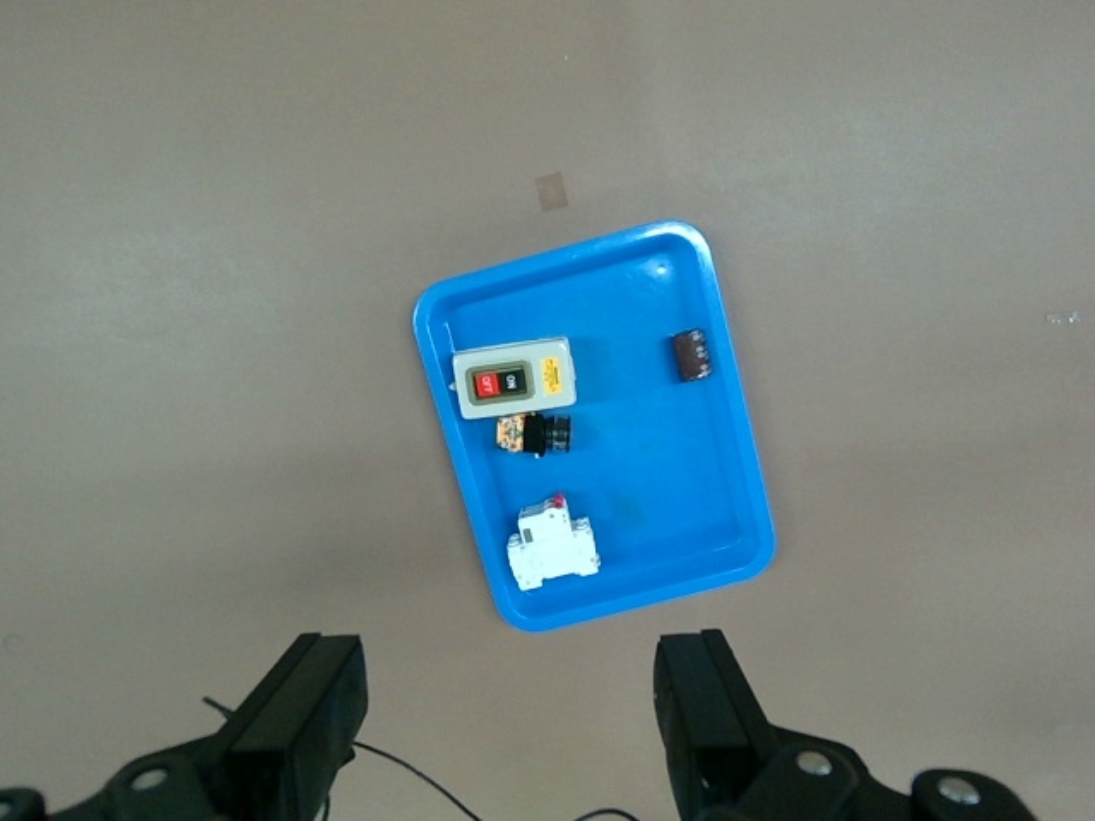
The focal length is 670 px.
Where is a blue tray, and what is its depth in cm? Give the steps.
Location: (659, 469)
Endpoints: (552, 252), (641, 604)
Apparent size = sqrt((641 - 552)^2 + (604 - 252)^2) = 363 px
True size: about 32.9 cm
Distance = focal length * true size / apparent size = 670 * 32.9 / 363 = 60.7 cm
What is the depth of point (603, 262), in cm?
58.9
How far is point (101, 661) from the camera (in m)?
0.662
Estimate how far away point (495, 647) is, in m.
0.655
